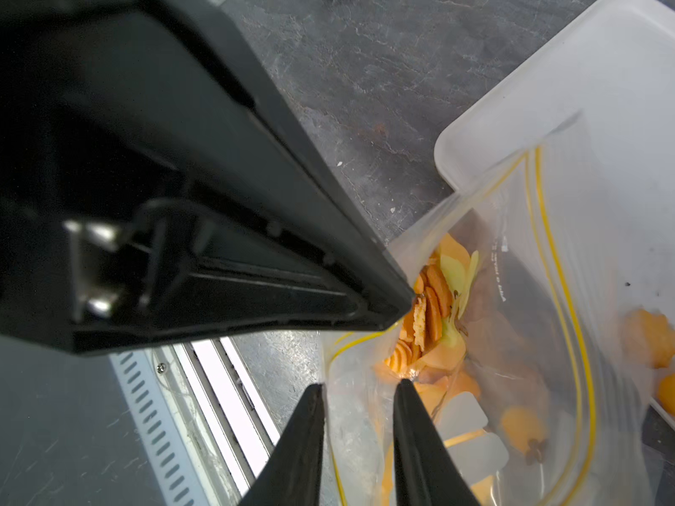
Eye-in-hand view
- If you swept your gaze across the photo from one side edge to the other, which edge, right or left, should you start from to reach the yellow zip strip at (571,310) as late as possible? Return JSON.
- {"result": "left"}
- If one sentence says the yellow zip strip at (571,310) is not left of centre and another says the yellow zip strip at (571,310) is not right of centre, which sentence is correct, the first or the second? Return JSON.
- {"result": "the first"}
